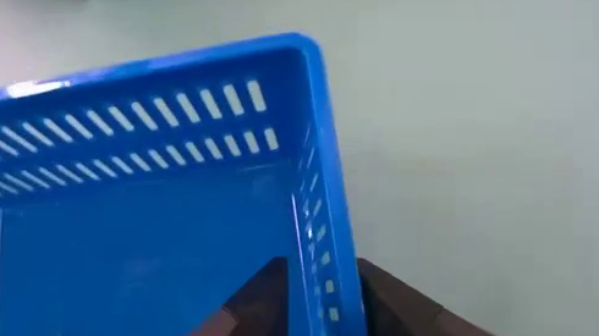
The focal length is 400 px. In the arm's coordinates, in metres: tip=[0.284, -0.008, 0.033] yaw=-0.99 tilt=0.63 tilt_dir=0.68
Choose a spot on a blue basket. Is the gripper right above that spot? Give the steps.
Blue basket: pixel (133, 251)
Where the gripper would land: (320, 274)
Gap right in the image: about -0.073 m
Gap up in the image: about 0.014 m
Image right, in the arm's axes = (cos(yaw), sin(yaw)) = (cos(-0.99), sin(-0.99)) = (0.549, -0.836)
Image up, in the arm's axes = (-sin(yaw), cos(yaw)) = (0.836, 0.549)
Move = gap right * image right + gap up * image up = -0.073 * (0.549, -0.836) + 0.014 * (0.836, 0.549) = (-0.028, 0.069) m
New position = tip + move = (0.284, -0.008) + (-0.028, 0.069) = (0.256, 0.061) m
Distance to move = sqrt((-0.028)^2 + 0.069^2) = 0.074 m
Lined up (within 0.02 m)? 0.074 >= 0.02, so no
